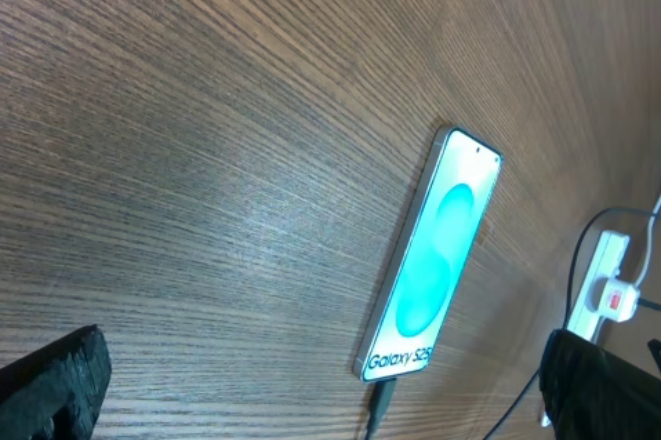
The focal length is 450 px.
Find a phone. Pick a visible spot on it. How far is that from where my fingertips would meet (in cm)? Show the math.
Where the fingertips would meet: at (327, 351), depth ≈ 9.5 cm
Phone: at (464, 163), depth ≈ 24.8 cm
Forward = object depth - fingertip depth = 24.8 - 9.5 = 15.3 cm
Right of the fingertips ≈ 7.4 cm
Down from the fingertips ≈ -5.0 cm
Distance = √(forward² + right² + down²) = √(15.3² + 7.4² + (-5.0)²) = 17.7 cm
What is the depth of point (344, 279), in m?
0.214
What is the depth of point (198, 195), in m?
0.146
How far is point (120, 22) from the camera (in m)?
0.116
